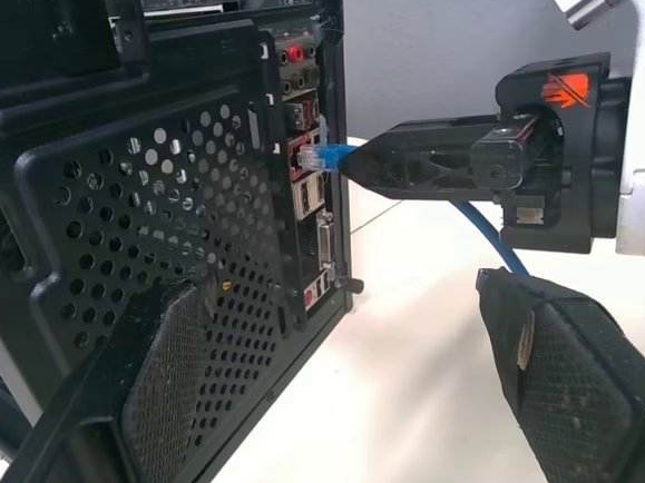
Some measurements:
Could you tell me how far apart the spot at (562,390) and the spot at (282,165) really are?
Answer: 150 millimeters
nearer the camera? the spot at (562,390) or the spot at (332,150)
Answer: the spot at (562,390)
Now determine: the spot at (469,480) or the spot at (471,16), which is farther from the camera?
Answer: the spot at (471,16)
which is deeper the spot at (282,165) or the spot at (437,176)
Answer: the spot at (282,165)
From the camera, how far is the spot at (47,329)?
Answer: 117 millimeters
Work out how far the spot at (47,329) is from the spot at (437,176).
Answer: 130 millimeters
